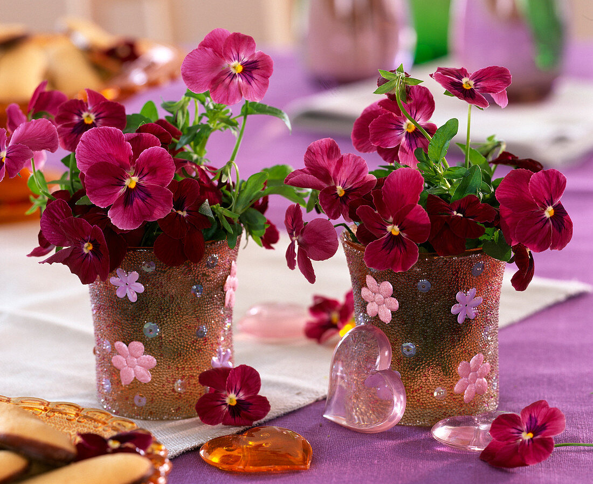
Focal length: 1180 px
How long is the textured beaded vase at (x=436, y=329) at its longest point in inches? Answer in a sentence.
In real life, the textured beaded vase at (x=436, y=329) is about 3.9 inches long.
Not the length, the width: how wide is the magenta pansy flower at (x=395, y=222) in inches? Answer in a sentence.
In reality, the magenta pansy flower at (x=395, y=222) is 1.2 inches wide.
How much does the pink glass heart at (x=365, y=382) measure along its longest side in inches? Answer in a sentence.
A ruler laid along the pink glass heart at (x=365, y=382) would read about 1.9 inches.
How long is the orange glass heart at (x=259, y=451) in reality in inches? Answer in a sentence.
A ruler laid along the orange glass heart at (x=259, y=451) would read about 1.9 inches.
